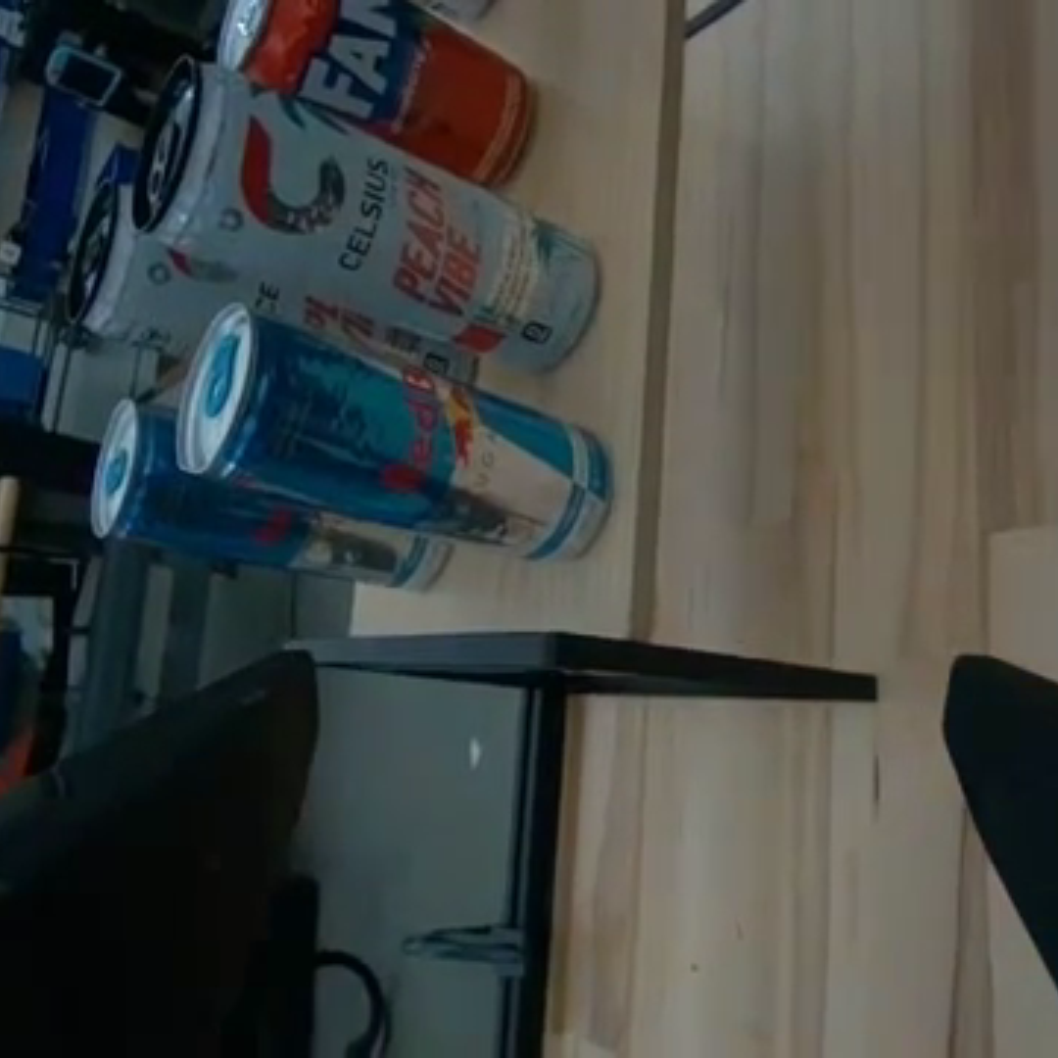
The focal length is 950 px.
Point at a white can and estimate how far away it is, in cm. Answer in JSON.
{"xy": [271, 192], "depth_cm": 27.5}
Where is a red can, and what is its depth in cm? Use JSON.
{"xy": [362, 57], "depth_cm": 36.6}
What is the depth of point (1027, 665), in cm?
35.4
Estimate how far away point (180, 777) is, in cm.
7.5
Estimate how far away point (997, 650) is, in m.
0.364
